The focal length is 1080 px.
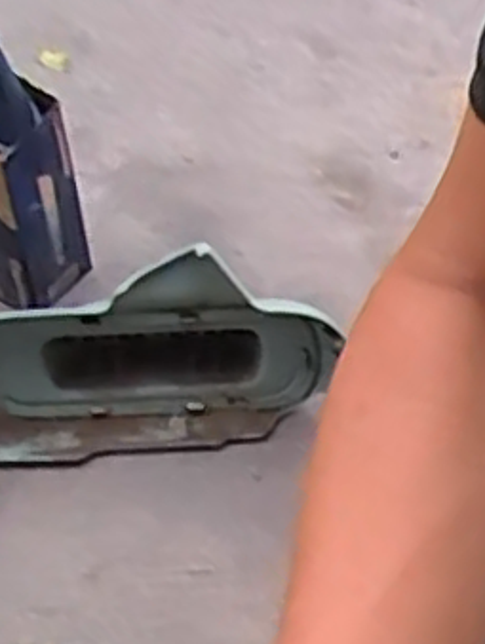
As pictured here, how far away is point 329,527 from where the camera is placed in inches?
14.12

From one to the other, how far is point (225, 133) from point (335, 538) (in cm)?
52.3

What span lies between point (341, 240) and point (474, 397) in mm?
393

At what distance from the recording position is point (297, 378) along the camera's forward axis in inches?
24.73

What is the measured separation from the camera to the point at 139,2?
96.6 centimetres

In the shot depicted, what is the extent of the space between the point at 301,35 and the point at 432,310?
59.2 centimetres

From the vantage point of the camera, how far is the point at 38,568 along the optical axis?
56.1 cm

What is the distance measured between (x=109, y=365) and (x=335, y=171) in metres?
0.249

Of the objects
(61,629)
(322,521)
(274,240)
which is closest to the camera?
(322,521)

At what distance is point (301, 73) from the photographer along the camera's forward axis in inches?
34.60

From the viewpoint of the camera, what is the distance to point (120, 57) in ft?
2.979

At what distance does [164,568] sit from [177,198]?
0.984 feet

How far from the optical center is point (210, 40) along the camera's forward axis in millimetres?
913

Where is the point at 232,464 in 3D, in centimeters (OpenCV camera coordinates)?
(-0.5, 8.1, 61.0)

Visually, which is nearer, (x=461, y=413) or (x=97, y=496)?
(x=461, y=413)

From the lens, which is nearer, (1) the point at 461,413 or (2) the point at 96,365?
(1) the point at 461,413

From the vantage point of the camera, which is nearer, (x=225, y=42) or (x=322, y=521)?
(x=322, y=521)

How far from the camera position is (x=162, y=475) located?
606 mm

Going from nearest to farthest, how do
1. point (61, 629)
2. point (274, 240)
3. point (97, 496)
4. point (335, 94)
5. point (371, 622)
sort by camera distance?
point (371, 622) → point (61, 629) → point (97, 496) → point (274, 240) → point (335, 94)

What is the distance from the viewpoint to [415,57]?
90.9 cm

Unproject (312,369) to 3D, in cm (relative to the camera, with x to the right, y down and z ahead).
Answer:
(4.0, 2.8, 62.4)

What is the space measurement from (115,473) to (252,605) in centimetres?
11.5

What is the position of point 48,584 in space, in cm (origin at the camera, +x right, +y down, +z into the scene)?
(-10.2, 13.8, 55.5)
